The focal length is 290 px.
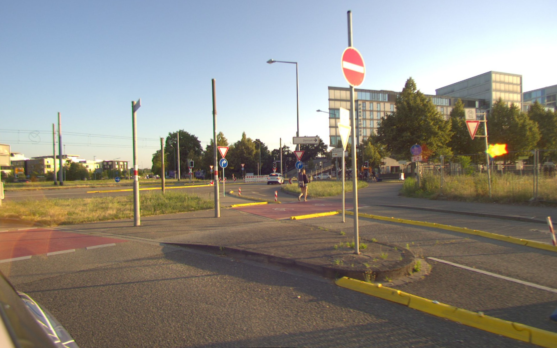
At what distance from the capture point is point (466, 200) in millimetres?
12266

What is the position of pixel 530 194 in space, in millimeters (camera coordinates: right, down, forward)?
(9496, 758, 10742)

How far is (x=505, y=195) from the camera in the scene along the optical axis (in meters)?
11.4

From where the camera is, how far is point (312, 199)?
1730cm

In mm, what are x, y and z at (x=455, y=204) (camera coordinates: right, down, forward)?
(7119, 1219, 11358)

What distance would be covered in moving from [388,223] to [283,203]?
725cm

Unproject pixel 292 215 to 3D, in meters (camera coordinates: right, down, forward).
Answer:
(0.62, 1.43, 9.87)

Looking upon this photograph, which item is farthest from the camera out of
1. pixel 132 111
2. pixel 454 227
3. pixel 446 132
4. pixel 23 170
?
pixel 23 170

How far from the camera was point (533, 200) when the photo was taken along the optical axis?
1052 cm

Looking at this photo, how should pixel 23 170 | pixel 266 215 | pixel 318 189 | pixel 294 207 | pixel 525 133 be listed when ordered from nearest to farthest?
pixel 266 215 → pixel 294 207 → pixel 318 189 → pixel 525 133 → pixel 23 170

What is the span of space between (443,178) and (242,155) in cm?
6567

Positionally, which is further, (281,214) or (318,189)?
(318,189)

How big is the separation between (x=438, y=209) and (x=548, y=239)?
17.3ft

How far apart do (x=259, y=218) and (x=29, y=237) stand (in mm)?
6154

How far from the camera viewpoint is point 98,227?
858 centimetres

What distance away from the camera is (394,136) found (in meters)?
41.3

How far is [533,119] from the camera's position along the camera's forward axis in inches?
2069

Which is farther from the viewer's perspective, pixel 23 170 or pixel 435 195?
pixel 23 170

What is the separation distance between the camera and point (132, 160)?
842 cm

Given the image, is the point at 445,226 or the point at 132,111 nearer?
the point at 445,226

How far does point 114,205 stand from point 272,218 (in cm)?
798

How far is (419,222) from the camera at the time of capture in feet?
25.6

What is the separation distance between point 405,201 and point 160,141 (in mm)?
14784
